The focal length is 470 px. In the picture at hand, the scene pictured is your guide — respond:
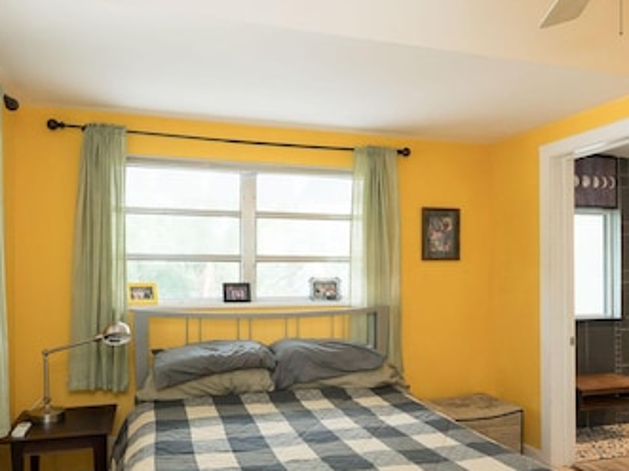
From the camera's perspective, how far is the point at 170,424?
2.24 m

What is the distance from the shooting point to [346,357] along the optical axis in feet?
9.81

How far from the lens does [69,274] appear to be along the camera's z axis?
2.94 m

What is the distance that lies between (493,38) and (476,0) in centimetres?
20

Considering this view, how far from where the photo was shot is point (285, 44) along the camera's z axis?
224cm

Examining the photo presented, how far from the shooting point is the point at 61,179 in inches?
117

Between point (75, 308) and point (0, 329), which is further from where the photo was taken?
point (75, 308)

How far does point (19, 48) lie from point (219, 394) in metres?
2.06

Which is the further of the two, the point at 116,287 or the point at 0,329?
the point at 116,287

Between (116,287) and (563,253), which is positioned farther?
(563,253)

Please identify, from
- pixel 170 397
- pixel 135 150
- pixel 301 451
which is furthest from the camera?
pixel 135 150

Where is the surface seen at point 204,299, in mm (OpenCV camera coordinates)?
(-803, 466, 3299)

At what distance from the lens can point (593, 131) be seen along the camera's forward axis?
10.4ft

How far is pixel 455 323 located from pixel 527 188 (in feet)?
3.79

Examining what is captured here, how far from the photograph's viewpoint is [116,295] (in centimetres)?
290

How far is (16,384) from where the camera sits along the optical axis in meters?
2.77

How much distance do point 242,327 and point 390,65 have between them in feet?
6.28

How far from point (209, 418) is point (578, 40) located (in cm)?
271

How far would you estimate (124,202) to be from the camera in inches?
118

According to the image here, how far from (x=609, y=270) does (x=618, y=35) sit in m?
2.81

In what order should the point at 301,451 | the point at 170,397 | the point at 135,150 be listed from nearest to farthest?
the point at 301,451, the point at 170,397, the point at 135,150

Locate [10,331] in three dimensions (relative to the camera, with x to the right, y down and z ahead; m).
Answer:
(-1.92, 0.61, 2.79)

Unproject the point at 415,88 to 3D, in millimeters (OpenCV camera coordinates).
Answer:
(555, -825, 2842)
